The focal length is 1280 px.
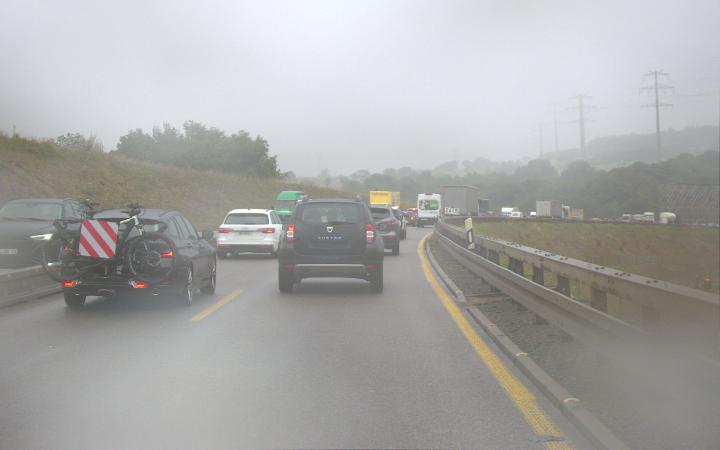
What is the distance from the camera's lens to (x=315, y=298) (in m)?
21.0

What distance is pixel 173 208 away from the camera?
56.1 ft

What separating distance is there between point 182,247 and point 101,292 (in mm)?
1206

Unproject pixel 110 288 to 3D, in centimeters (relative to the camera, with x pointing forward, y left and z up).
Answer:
(1698, 327, -89)

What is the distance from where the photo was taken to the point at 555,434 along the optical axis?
8.63 meters

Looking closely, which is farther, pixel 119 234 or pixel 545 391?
pixel 119 234

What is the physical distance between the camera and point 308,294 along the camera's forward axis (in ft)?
69.7

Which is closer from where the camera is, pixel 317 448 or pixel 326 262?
pixel 317 448

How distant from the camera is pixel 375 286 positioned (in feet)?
69.5

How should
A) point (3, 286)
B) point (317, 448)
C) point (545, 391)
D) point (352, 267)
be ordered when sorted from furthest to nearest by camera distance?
point (352, 267) → point (3, 286) → point (545, 391) → point (317, 448)

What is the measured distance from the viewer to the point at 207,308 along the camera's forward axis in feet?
56.5

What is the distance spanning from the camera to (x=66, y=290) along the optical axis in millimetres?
16860

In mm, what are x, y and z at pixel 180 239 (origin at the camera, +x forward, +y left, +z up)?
(17205, 2371, -252)

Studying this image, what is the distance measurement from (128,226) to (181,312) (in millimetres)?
1336

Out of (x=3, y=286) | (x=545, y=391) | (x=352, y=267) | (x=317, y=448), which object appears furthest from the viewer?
(x=352, y=267)

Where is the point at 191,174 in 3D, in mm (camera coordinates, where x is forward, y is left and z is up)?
(17142, 2220, 605)

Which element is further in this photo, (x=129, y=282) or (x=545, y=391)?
(x=129, y=282)

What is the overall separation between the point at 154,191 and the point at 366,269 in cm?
501

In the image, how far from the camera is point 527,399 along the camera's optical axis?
10.0m

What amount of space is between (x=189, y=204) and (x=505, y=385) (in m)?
7.38

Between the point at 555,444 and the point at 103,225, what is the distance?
9976mm

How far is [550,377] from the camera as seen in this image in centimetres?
1096

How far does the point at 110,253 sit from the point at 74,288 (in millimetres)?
651
